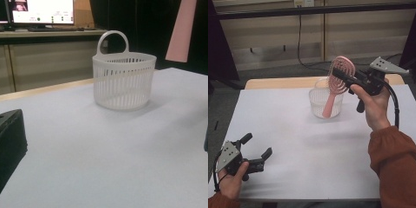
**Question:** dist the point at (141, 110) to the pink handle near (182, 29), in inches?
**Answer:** 6.3

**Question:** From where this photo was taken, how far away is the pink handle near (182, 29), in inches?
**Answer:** 10.9

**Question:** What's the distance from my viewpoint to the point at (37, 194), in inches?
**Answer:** 7.3

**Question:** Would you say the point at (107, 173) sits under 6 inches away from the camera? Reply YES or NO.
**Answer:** NO

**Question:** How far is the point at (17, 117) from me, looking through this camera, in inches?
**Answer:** 3.2

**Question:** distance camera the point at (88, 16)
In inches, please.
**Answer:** 85.7

